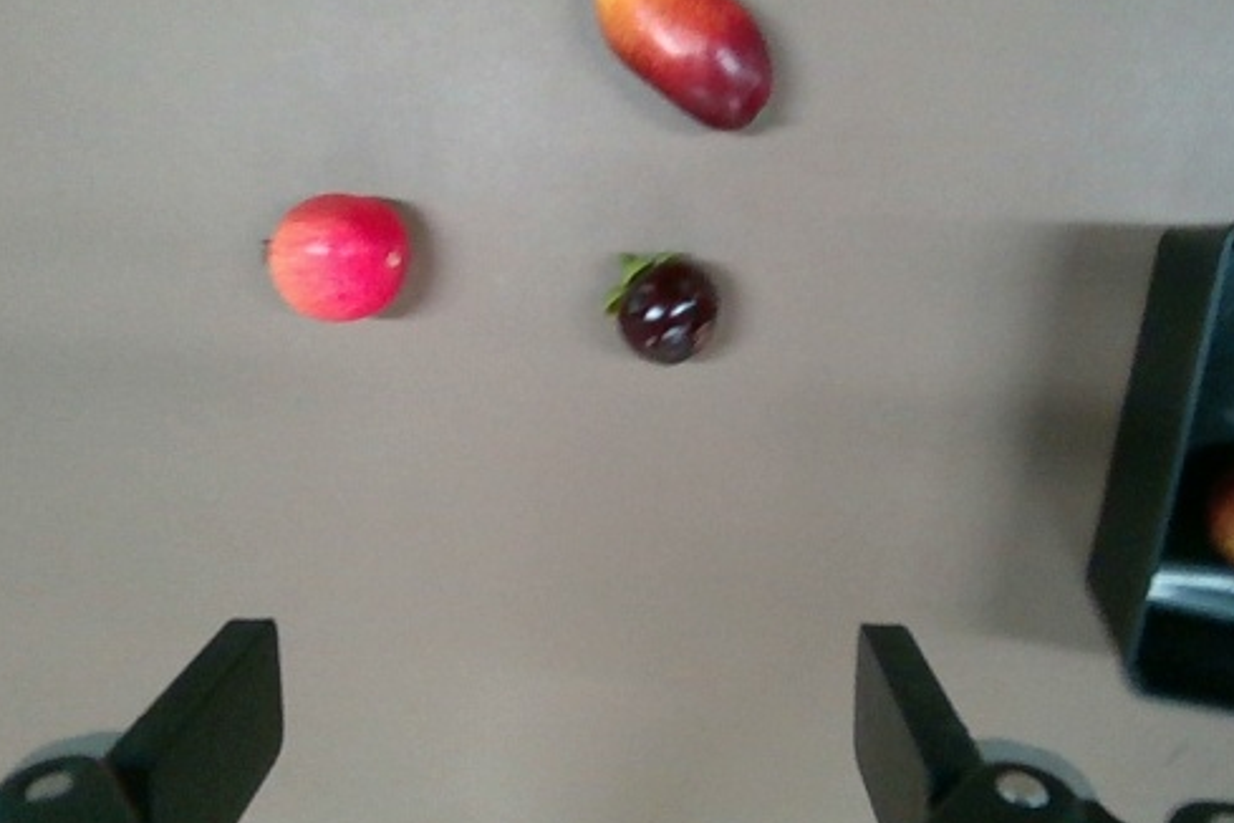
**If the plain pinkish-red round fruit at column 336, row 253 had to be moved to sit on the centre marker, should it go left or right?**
Right.

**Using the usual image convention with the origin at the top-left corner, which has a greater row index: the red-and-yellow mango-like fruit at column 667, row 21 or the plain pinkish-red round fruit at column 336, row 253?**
The plain pinkish-red round fruit.

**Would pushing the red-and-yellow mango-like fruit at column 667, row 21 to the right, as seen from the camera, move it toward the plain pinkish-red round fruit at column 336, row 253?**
No.

